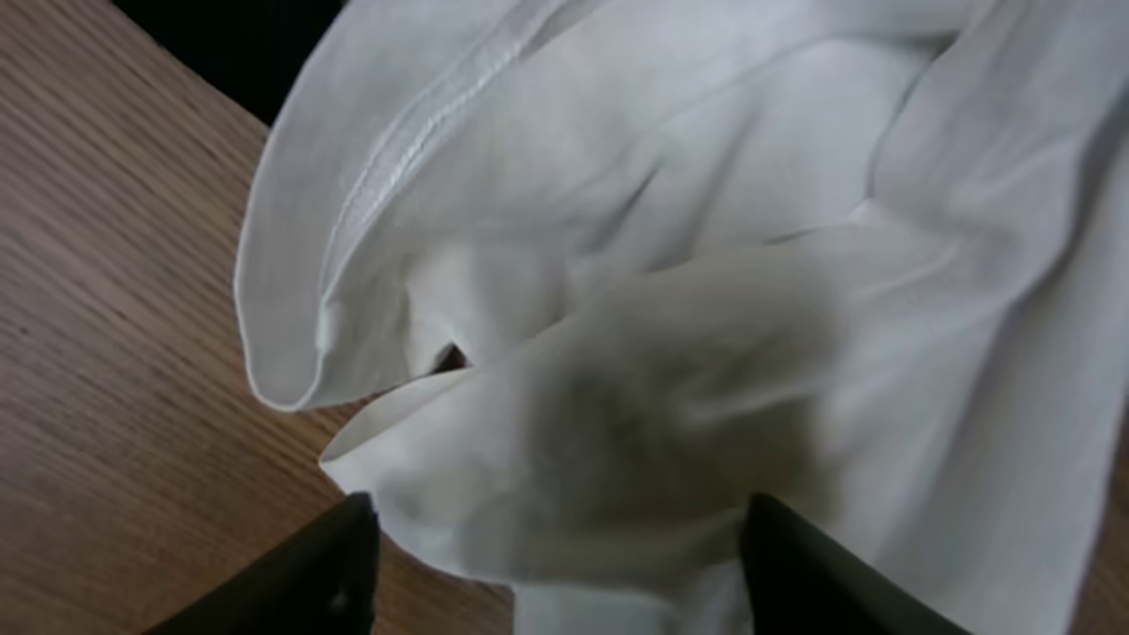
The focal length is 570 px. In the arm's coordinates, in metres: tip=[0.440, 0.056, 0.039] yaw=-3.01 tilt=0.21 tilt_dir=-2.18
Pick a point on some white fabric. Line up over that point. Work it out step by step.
White fabric: pixel (743, 214)
Going straight down, the gripper lands at: (538, 421)
Gap right in the image ≈ 0.045 m
Gap up in the image ≈ 0.045 m
Image right, in the arm's axes = (cos(yaw), sin(yaw)) = (cos(-3.01), sin(-3.01)) = (-0.991, -0.131)
Image up, in the arm's axes = (-sin(yaw), cos(yaw)) = (0.131, -0.991)
Move = gap right × image right + gap up × image up = 0.045 × (-0.991, -0.131) + 0.045 × (0.131, -0.991) = (-0.039, -0.050) m
Target = tip + move = (0.440, 0.056) + (-0.039, -0.050) = (0.401, 0.006) m
Length of the move = √((-0.039)² + (-0.050)²) = 0.063 m
Lined up to begin with (within 0.02 m)? 0.063 ≥ 0.02, so no
